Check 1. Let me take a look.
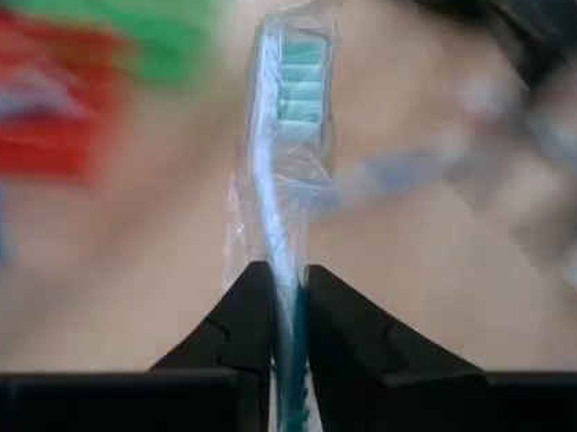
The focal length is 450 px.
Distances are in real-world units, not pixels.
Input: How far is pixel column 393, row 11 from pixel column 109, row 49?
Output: 29.7 cm
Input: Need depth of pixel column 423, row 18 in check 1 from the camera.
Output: 46.8 cm
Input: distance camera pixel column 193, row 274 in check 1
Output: 27.3 cm
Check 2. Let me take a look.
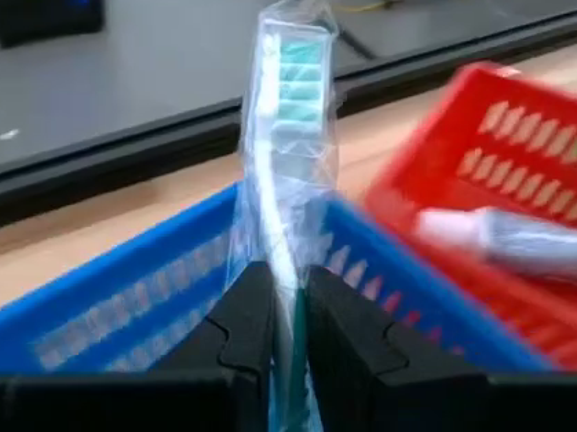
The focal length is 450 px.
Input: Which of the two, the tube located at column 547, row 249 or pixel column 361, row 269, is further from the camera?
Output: The tube located at column 547, row 249
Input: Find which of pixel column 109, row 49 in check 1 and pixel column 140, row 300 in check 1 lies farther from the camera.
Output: Pixel column 109, row 49 in check 1
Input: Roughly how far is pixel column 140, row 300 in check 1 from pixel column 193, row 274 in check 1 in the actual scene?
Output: 3.5 cm
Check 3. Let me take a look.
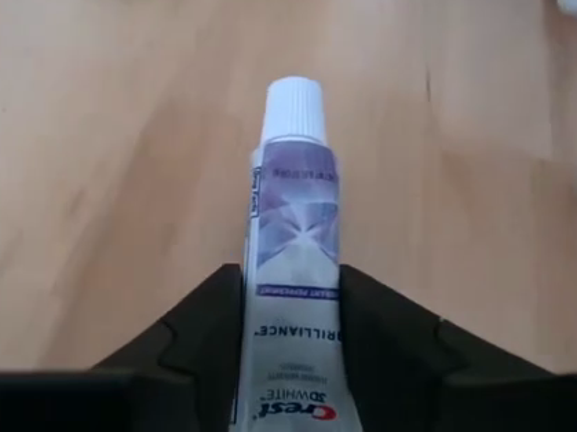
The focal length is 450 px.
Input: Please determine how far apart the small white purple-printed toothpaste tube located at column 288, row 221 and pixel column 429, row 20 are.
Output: 13.5 cm
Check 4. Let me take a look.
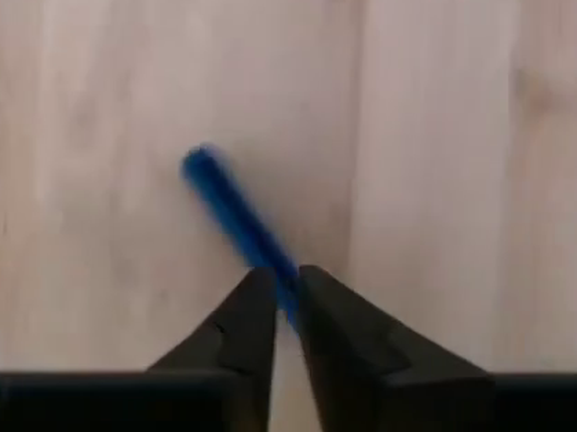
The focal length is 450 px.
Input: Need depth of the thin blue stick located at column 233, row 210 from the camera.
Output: 12.5 cm
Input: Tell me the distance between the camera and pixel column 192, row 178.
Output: 12.4 cm
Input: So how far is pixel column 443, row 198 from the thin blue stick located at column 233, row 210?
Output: 6.3 cm
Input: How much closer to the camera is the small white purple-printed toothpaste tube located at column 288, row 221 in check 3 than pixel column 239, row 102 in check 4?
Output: 2.7 cm
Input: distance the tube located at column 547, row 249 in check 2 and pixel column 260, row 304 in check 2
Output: 14.5 cm
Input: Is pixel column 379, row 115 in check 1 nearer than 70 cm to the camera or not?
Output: Yes
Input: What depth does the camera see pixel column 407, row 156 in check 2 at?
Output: 16.4 cm
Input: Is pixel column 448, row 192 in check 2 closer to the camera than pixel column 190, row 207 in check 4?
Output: No
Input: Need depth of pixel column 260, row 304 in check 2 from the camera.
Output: 8.3 cm
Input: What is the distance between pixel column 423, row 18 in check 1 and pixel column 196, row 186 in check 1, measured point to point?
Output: 31.5 cm
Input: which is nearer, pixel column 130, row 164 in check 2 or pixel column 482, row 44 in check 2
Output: Pixel column 130, row 164 in check 2
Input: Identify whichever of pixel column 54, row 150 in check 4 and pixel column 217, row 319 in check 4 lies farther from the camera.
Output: Pixel column 54, row 150 in check 4
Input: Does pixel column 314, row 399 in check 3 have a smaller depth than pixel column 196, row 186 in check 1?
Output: Yes
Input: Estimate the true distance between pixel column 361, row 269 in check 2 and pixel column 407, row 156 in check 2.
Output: 5.2 cm
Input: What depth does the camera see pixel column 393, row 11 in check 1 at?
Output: 47.0 cm
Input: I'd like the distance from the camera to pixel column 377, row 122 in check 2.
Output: 26.2 cm
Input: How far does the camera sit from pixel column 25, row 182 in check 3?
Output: 12.3 cm
